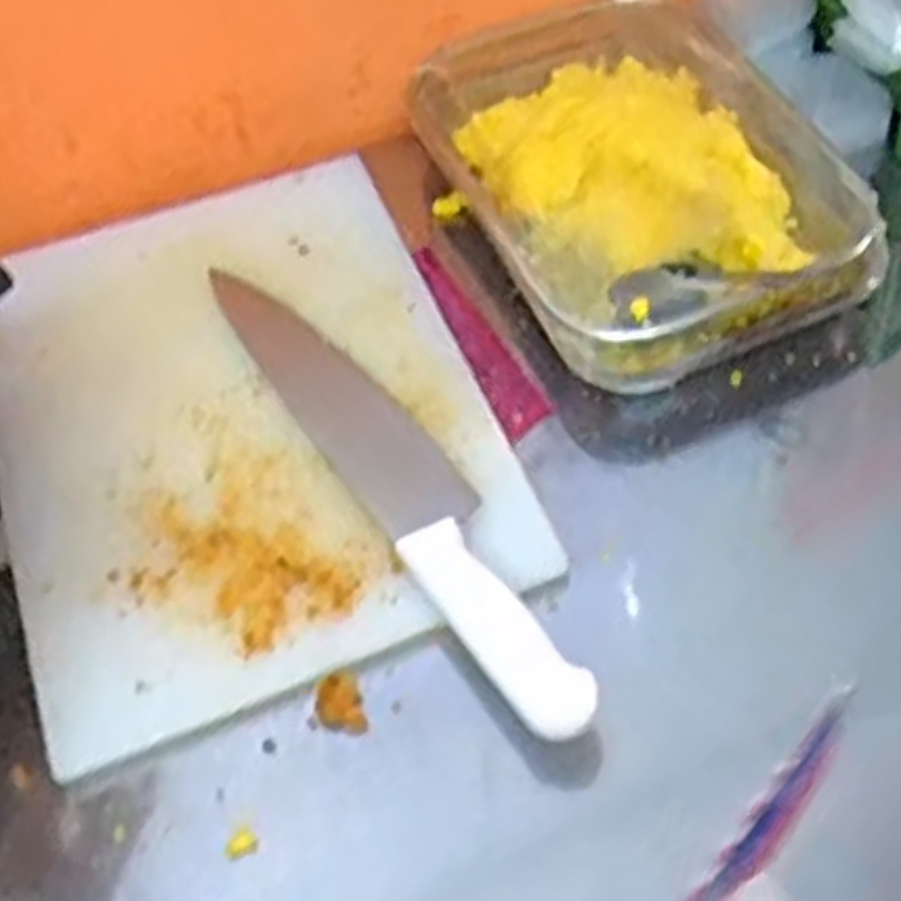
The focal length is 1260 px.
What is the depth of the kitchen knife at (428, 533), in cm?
65.9
